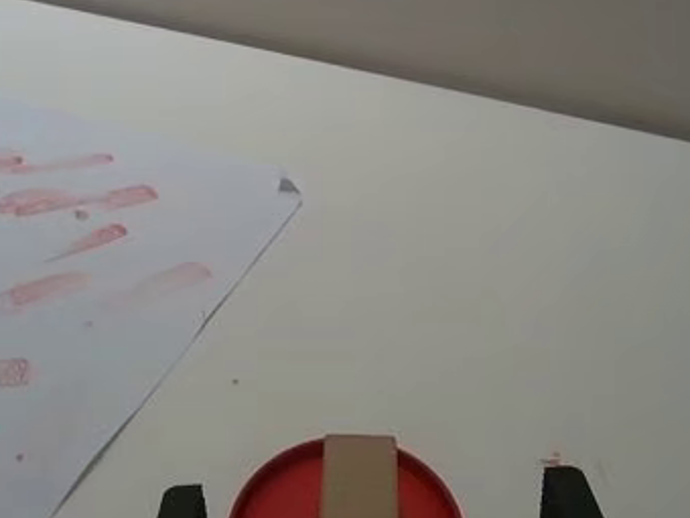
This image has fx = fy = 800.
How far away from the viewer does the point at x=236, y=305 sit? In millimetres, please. Close to 293 millimetres.
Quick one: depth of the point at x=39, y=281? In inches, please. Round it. The depth is 12 inches.
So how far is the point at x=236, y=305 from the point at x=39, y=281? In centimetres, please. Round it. Close to 7 centimetres.
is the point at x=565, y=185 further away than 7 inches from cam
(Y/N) Y
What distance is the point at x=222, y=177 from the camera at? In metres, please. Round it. The point at x=222, y=177 sits about 0.35 metres away.
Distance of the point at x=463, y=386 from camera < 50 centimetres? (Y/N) Y
